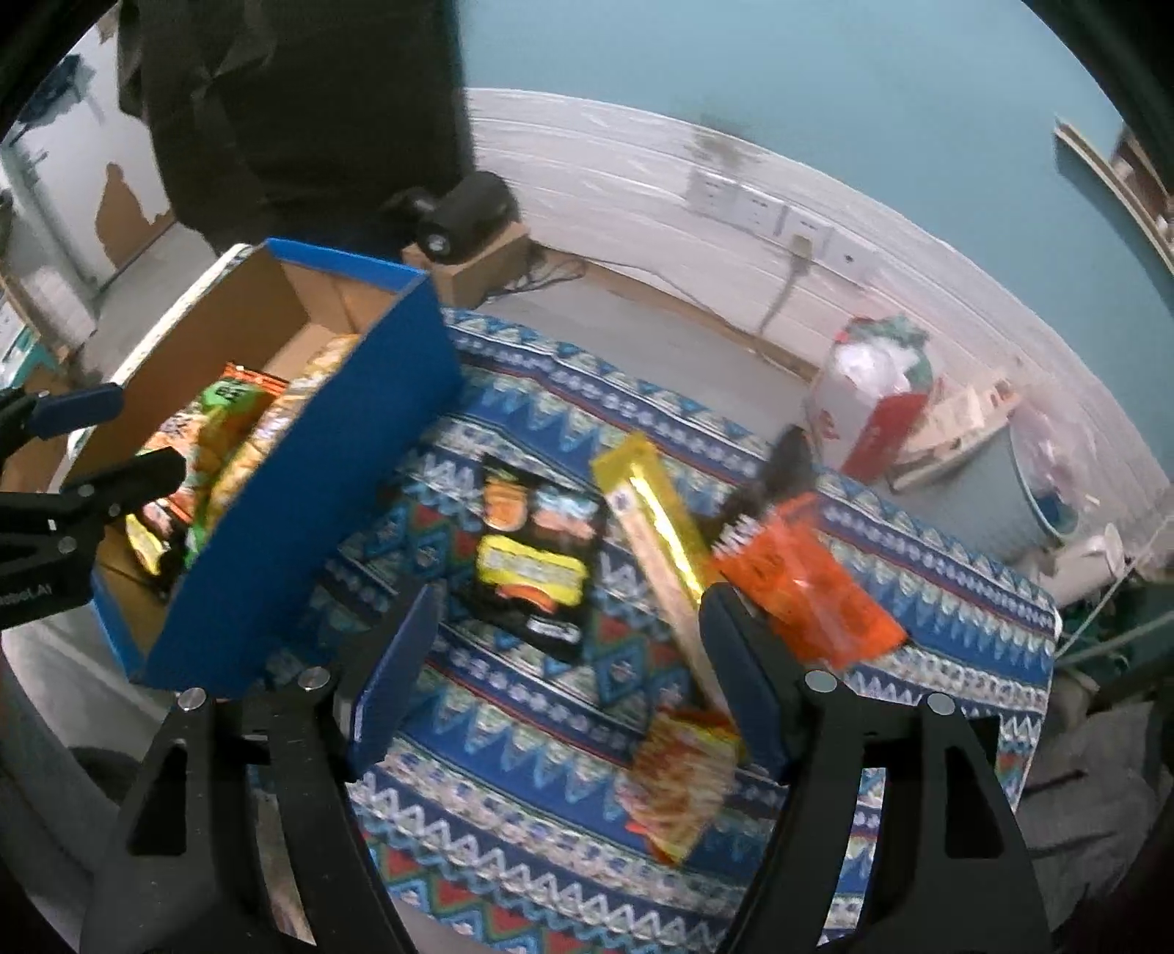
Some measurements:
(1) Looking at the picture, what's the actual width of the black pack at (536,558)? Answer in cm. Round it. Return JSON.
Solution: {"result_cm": 7}
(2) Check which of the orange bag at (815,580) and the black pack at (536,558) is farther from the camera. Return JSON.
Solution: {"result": "black pack"}
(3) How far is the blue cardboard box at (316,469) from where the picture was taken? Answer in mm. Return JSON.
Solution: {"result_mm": 234}
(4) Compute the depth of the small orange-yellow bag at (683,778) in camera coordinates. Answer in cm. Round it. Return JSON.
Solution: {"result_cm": 19}
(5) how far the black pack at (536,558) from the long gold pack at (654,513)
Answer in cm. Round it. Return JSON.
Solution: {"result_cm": 7}
